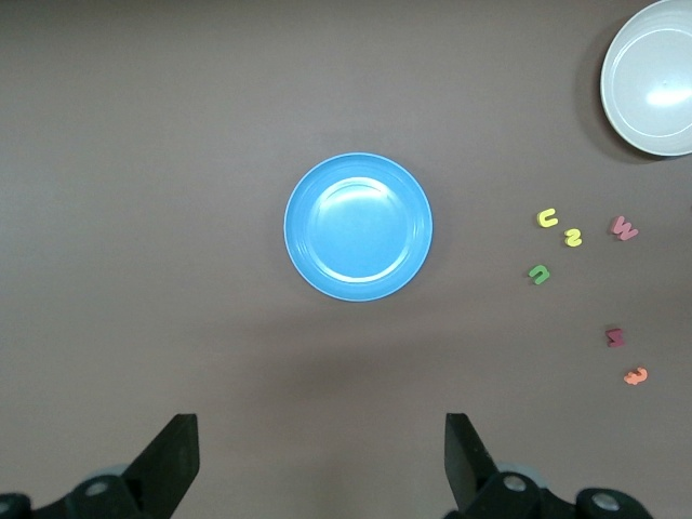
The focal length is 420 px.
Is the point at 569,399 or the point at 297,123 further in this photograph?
the point at 569,399

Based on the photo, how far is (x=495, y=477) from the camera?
110 millimetres

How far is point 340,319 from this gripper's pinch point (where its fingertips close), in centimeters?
43.4

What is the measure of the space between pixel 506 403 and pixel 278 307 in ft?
1.192

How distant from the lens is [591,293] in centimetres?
59.9

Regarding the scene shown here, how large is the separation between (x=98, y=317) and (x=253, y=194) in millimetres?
284

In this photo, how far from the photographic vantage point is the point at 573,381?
0.613 meters

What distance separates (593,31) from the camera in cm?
55.7

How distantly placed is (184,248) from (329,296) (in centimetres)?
21.3

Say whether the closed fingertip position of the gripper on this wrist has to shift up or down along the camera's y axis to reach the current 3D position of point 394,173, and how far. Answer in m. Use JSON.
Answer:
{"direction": "up", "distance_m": 0.183}

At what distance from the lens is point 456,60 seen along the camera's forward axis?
559 millimetres

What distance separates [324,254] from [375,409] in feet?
0.787

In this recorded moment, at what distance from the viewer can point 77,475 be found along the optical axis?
62.0cm

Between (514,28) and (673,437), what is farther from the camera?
(673,437)

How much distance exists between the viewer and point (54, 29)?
54.8 centimetres

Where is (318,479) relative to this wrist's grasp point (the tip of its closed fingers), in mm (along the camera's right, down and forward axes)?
(-36, 261, 461)

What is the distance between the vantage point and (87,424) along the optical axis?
0.611 m

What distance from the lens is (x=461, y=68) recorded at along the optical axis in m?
0.560

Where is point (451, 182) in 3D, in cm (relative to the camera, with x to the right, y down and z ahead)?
(14.1, -11.3, 57.8)

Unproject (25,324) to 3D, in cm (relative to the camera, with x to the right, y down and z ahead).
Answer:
(-46.3, 8.7, 59.3)

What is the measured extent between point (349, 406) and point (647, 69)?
61.7 cm

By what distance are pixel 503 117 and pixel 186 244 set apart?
0.470 meters

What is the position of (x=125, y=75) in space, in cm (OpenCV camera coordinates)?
(-29.9, -25.3, 55.6)

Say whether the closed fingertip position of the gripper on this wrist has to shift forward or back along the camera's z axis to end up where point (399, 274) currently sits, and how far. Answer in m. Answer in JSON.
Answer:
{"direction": "forward", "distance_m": 0.410}

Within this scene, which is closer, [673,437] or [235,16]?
[235,16]
